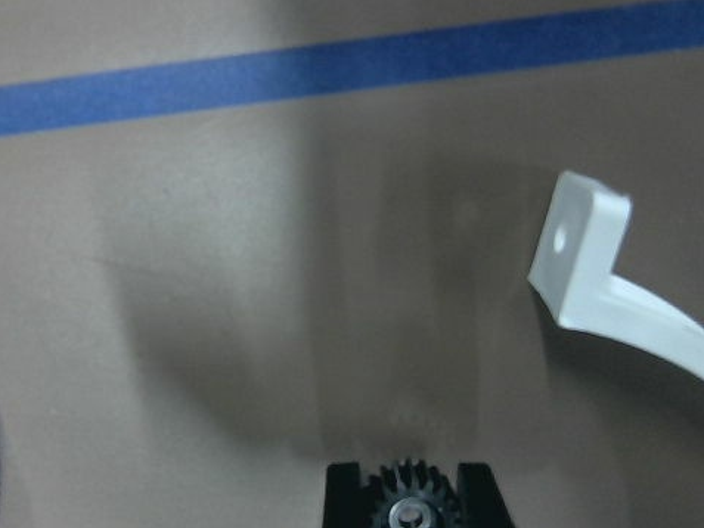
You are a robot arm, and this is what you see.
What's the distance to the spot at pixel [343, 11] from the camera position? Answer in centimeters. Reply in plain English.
About 13.6 cm from the camera.
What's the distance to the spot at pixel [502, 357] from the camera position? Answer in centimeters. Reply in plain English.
About 15.5 cm from the camera.
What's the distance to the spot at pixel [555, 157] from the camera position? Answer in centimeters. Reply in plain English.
About 14.3 cm from the camera.
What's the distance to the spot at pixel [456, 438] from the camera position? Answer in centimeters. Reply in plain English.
About 16.0 cm from the camera.
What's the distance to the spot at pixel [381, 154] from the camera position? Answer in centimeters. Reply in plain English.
About 14.3 cm from the camera.
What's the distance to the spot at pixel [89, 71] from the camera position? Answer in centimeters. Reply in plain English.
About 13.8 cm from the camera.
